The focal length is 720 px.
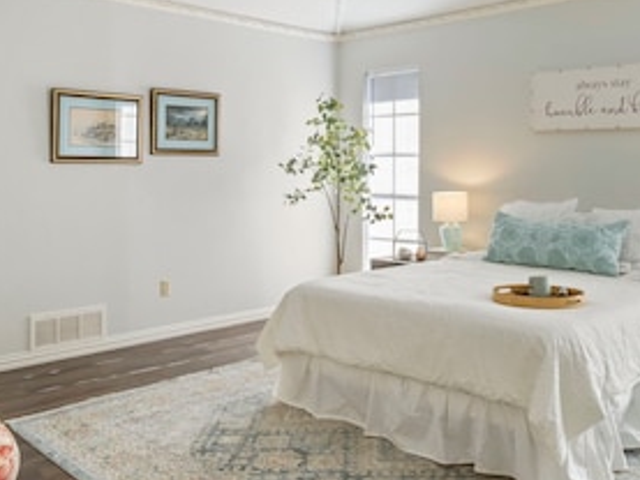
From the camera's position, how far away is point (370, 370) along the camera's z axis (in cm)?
342

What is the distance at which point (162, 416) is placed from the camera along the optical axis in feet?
12.1

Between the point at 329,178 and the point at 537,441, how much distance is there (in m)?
3.65

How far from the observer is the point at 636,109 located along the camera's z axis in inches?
179

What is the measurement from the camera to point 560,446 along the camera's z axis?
2693 millimetres

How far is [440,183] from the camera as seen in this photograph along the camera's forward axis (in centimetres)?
573

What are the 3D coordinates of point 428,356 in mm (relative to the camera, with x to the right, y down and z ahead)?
(467, 495, 3148)

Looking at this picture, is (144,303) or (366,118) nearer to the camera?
(144,303)

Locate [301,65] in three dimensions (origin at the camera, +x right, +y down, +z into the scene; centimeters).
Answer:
(-16, -151, 610)

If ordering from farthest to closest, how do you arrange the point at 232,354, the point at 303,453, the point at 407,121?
the point at 407,121 > the point at 232,354 > the point at 303,453

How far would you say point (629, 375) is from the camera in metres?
3.08

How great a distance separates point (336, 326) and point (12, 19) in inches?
109

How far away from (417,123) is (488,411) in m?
3.36

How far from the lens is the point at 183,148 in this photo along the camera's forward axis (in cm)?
530

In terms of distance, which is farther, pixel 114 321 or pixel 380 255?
pixel 380 255

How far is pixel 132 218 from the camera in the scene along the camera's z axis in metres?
5.08

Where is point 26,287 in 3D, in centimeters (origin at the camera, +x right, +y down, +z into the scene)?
(-185, 29, 458)

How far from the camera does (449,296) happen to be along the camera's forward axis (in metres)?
3.42

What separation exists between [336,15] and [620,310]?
3711mm

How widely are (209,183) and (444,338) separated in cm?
293

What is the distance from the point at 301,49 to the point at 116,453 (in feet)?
12.8

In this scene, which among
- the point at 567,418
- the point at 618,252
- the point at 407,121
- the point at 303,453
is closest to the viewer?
the point at 567,418

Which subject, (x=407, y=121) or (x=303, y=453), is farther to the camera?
(x=407, y=121)
